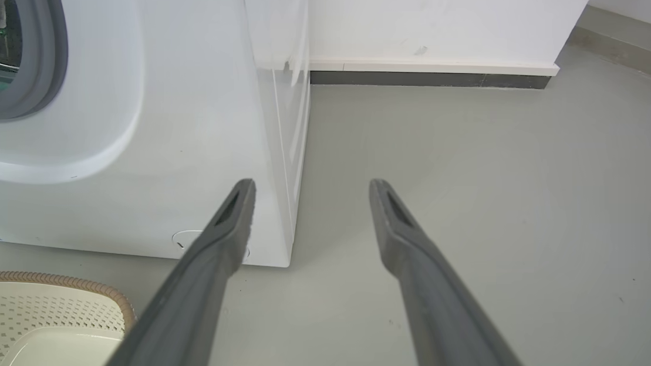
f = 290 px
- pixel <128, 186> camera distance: 31.1 cm.
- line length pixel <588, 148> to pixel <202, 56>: 87.7 cm.
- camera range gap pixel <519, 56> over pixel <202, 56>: 58.7 cm.
